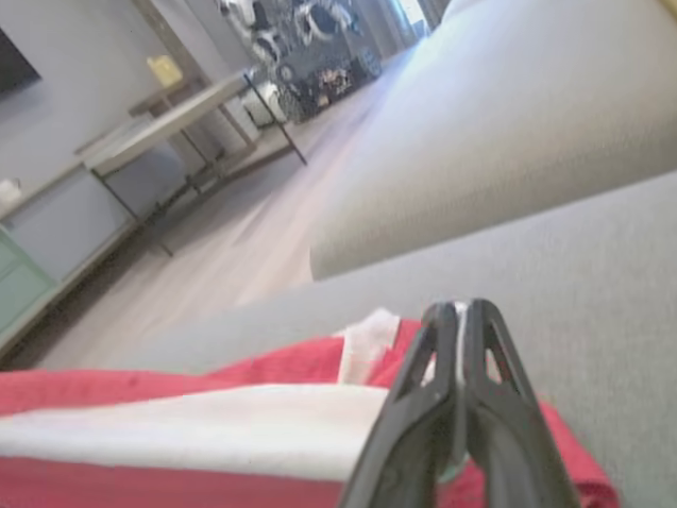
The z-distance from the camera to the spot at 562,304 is 285 mm.
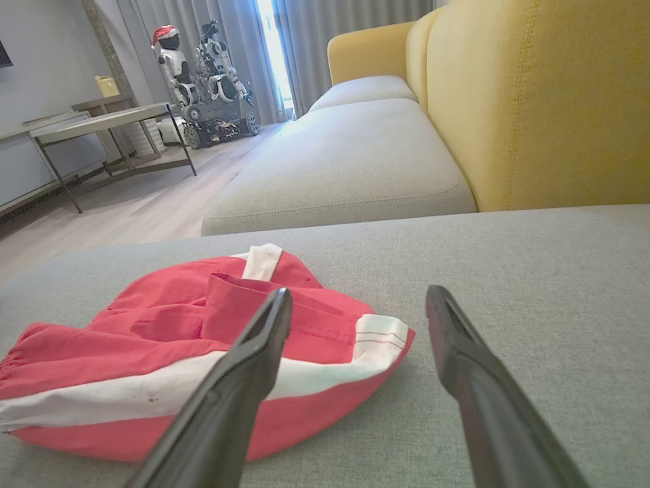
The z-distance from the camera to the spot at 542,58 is 437 mm.
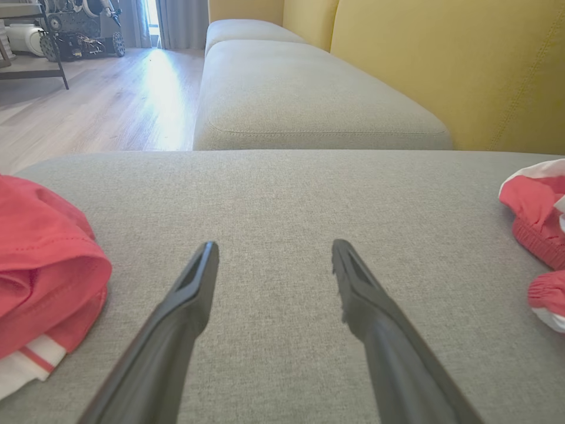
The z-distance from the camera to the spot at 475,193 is 314 mm.
